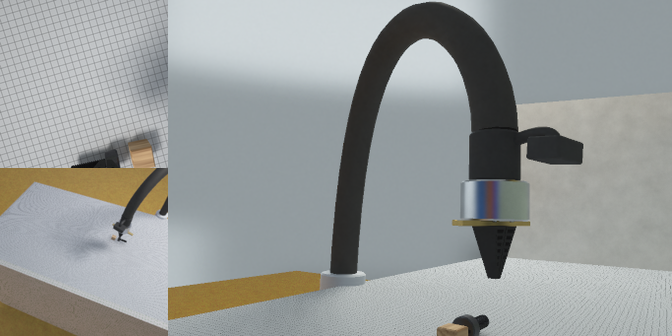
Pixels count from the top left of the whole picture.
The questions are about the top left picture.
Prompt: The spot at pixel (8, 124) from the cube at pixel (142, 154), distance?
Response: 171 millimeters

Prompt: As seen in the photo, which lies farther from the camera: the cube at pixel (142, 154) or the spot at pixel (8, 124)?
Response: The spot at pixel (8, 124)

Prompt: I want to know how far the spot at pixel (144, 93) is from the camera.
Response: 194 millimeters

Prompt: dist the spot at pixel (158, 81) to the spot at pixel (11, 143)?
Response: 207 millimeters

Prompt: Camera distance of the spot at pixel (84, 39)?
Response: 202 millimeters

